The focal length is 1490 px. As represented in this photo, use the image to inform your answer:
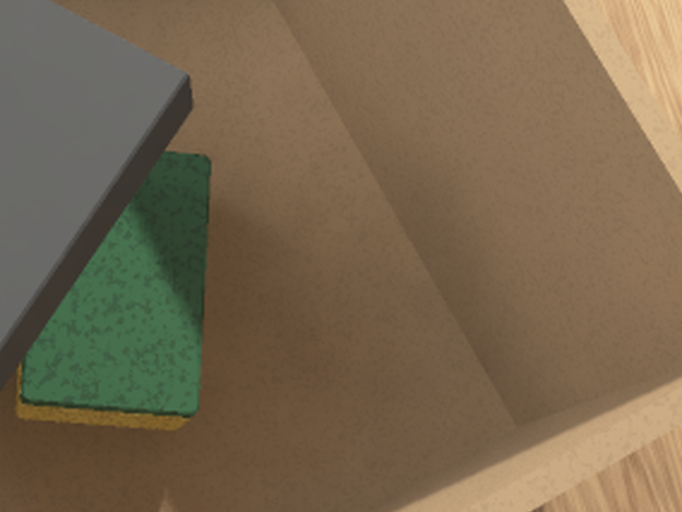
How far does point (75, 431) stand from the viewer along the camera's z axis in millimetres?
497

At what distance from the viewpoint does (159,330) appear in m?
0.474

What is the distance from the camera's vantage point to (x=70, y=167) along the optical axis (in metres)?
0.373

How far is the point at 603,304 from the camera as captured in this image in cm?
44.4

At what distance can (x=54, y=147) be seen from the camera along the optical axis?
0.375 m

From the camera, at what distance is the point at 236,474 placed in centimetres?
50.7

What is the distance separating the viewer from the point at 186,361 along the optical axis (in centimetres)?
47.4

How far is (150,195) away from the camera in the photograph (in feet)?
1.587
